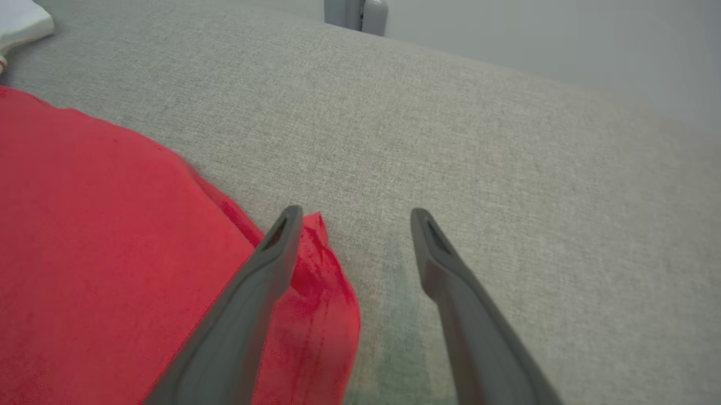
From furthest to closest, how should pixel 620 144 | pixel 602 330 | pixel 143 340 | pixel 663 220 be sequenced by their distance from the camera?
pixel 620 144 > pixel 663 220 > pixel 602 330 > pixel 143 340

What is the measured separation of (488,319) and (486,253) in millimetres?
80

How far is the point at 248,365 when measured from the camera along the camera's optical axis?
0.197 feet

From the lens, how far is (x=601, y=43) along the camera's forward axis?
37.8 centimetres

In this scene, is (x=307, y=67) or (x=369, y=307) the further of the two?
(x=307, y=67)

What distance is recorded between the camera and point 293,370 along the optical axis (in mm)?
106

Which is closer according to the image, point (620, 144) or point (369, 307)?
point (369, 307)

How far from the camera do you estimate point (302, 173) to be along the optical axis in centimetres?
14.8

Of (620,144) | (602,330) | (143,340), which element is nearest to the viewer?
(143,340)

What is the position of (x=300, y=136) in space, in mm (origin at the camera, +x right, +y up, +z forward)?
(-33, 37, 159)

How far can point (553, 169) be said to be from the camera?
165mm

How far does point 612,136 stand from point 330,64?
205mm

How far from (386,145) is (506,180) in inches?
2.84

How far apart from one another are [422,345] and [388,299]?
23mm

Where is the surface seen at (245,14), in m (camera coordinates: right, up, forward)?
(-0.093, 0.153, 0.222)

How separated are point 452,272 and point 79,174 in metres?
0.177

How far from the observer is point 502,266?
135 mm

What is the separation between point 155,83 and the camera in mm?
171

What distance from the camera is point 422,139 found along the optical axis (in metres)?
0.166

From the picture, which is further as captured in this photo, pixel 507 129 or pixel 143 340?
pixel 507 129

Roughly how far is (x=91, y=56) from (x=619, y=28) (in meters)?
0.588

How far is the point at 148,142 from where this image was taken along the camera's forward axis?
0.140 metres

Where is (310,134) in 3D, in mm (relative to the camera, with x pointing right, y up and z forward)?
(-28, 38, 160)
